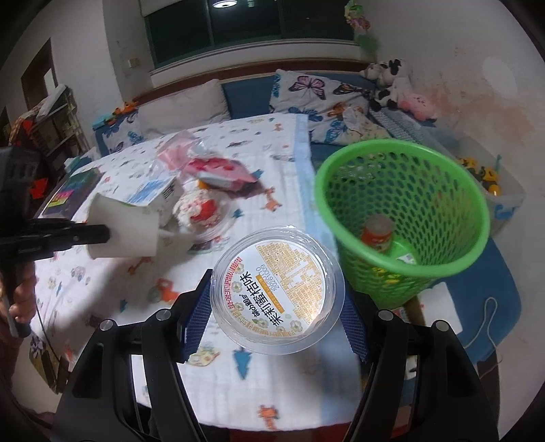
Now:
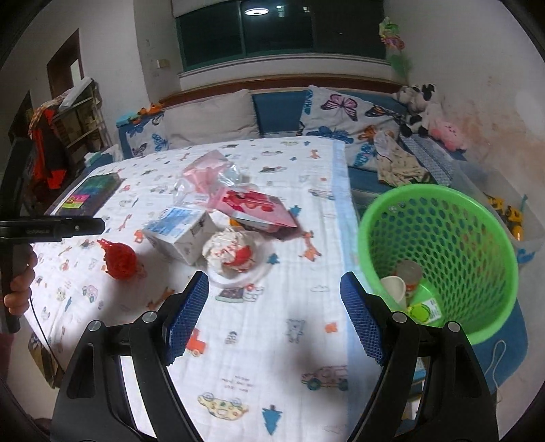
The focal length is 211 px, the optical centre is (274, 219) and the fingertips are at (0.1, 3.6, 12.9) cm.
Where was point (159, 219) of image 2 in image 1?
[136, 193]
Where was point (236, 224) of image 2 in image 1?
[202, 185]
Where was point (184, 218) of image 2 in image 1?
[157, 186]
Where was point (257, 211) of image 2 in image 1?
[219, 170]
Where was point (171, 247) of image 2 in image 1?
[146, 209]
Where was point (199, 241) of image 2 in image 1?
[170, 204]
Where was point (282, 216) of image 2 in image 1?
[243, 173]
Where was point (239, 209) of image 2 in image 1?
[203, 169]
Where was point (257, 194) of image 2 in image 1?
[220, 159]
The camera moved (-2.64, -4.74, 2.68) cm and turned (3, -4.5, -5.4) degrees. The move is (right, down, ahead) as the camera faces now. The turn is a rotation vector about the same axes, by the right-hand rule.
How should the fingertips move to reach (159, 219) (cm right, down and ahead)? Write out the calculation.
Match in image 1: (136, 193)
Lens distortion: too large to triangulate
Estimated depth: about 28.2 cm
Right of the camera: about -17.2 cm
Down from the camera: about 0.0 cm
From the fingertips = (right, down, depth) - fingertips = (-17.2, 0.0, 28.2) - (0.1, 3.6, 12.9) = (-17.3, -3.6, 15.3) cm
Between the fingers? no
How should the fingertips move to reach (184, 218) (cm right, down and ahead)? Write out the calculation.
Match in image 1: (157, 186)
Lens distortion: too large to triangulate
Estimated depth: about 25.9 cm
Right of the camera: about -11.8 cm
Down from the camera: about -0.1 cm
From the fingertips = (right, down, depth) - fingertips = (-11.8, -0.1, 25.9) - (0.1, 3.6, 12.9) = (-11.9, -3.7, 13.0) cm
Between the fingers? no
